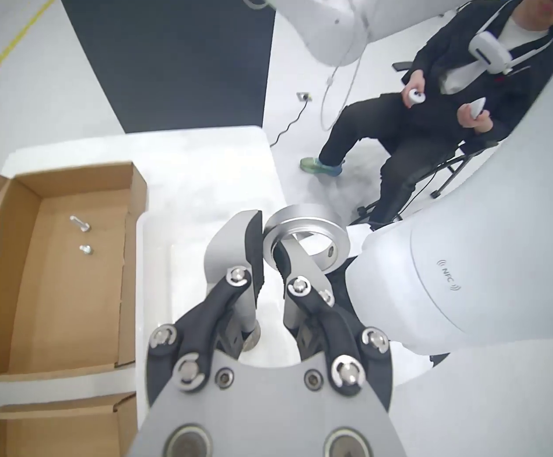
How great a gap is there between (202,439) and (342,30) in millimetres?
445

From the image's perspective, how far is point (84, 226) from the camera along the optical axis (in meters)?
0.34

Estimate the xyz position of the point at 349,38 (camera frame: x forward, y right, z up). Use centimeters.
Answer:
(31.1, 11.2, 29.0)

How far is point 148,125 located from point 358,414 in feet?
4.41

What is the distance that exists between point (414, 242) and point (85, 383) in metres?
0.51

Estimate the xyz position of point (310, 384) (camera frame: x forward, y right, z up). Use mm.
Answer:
(61, 10, -46)

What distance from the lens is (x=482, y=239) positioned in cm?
20.5

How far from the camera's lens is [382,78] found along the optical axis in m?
2.25

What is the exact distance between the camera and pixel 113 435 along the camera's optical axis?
23.8 centimetres

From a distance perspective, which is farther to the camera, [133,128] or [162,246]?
[133,128]

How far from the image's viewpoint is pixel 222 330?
0.08m

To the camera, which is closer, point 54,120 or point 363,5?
point 363,5

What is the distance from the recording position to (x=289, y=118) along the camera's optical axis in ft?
5.56

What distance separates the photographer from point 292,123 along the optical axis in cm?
166.7

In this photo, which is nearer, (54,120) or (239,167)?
(239,167)

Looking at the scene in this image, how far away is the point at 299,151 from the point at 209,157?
1186 mm

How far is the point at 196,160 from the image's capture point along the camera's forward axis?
45.9 centimetres

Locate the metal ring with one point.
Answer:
[314, 212]
